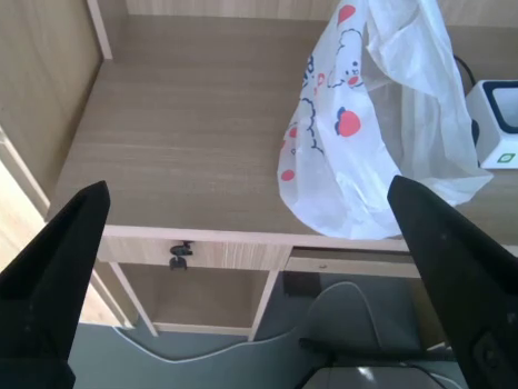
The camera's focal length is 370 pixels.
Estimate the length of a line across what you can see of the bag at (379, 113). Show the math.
Actual size ≈ 24.0 cm
Opposite edges: (283, 143), (461, 89)
Size in pixels = √((461 - 283)² + (143 - 89)²) = 186 px
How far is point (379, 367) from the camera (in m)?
1.046
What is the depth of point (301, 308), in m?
1.127
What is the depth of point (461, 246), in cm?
9.0
